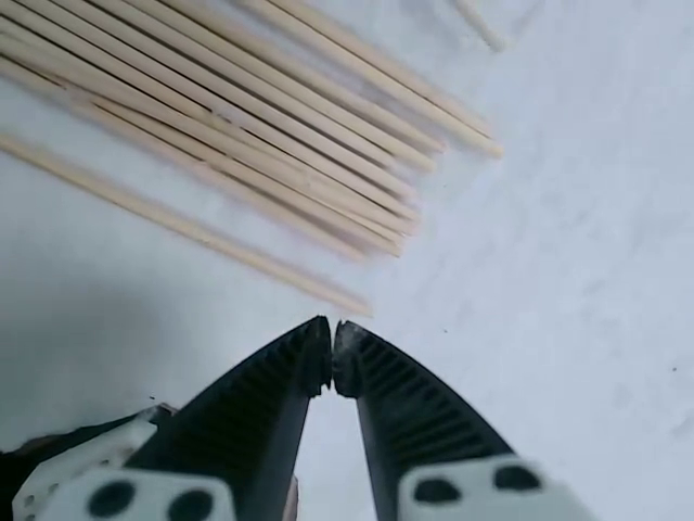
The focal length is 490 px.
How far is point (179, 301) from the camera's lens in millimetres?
211

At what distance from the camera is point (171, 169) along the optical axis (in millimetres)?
197

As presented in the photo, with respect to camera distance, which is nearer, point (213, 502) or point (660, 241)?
point (213, 502)

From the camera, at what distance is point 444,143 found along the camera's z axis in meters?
0.21

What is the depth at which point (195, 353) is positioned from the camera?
0.22 meters

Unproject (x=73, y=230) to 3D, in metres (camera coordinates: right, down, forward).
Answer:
(-0.108, -0.009, 0.198)

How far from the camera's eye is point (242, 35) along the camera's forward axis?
7.36 inches

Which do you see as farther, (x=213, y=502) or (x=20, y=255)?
(x=20, y=255)

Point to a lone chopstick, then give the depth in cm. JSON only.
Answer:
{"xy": [185, 223], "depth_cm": 20.3}

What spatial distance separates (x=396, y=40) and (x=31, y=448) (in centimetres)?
23.4

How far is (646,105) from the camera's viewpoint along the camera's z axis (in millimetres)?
213

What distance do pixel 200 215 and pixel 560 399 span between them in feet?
0.64

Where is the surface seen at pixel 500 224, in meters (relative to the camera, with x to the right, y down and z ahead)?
(0.071, -0.013, 0.219)

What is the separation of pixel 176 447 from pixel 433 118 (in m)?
0.16

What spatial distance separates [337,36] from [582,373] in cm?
19.5

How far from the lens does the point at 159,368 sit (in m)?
0.22

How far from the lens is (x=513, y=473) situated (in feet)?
0.26
